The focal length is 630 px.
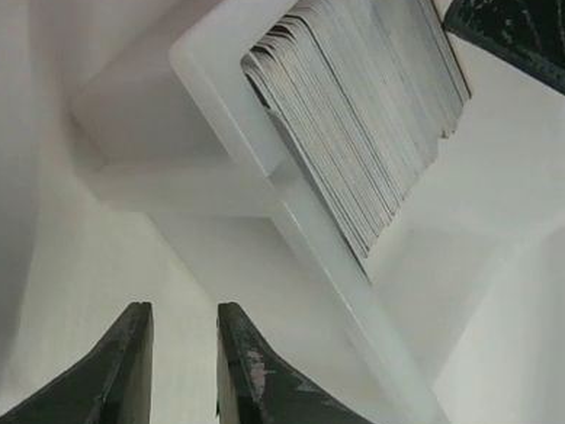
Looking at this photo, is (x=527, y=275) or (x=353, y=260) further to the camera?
(x=527, y=275)

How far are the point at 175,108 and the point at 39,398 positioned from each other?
7.6 cm

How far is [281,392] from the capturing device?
89 mm

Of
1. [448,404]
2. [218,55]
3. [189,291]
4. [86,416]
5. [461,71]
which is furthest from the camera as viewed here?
[448,404]

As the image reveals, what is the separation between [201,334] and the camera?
0.715 ft

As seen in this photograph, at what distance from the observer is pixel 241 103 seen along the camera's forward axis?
0.125m

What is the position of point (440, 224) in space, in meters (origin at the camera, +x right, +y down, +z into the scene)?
(0.067, 0.006, 0.283)

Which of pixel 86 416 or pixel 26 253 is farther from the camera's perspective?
pixel 26 253

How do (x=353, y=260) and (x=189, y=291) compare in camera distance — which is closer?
(x=353, y=260)

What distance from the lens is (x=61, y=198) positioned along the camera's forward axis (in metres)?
0.179

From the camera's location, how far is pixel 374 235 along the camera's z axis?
154 millimetres

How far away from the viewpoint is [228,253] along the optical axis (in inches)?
7.10

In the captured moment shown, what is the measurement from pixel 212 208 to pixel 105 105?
0.149 ft

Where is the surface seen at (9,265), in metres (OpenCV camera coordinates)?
(-0.064, 0.012, 0.139)

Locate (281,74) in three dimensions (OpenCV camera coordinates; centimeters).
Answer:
(-0.1, -2.8, 13.2)

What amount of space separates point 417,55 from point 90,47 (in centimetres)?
9.4

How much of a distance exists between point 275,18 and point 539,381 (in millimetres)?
336

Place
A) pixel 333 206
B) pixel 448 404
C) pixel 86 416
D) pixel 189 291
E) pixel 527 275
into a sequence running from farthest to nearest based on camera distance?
pixel 527 275 > pixel 448 404 > pixel 189 291 > pixel 333 206 > pixel 86 416

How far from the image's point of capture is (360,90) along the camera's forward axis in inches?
5.89

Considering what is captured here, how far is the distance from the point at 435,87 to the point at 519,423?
278mm

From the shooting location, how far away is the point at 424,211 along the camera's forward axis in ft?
0.943

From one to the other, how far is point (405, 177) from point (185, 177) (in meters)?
0.055

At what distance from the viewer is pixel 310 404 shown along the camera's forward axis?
8.6 cm
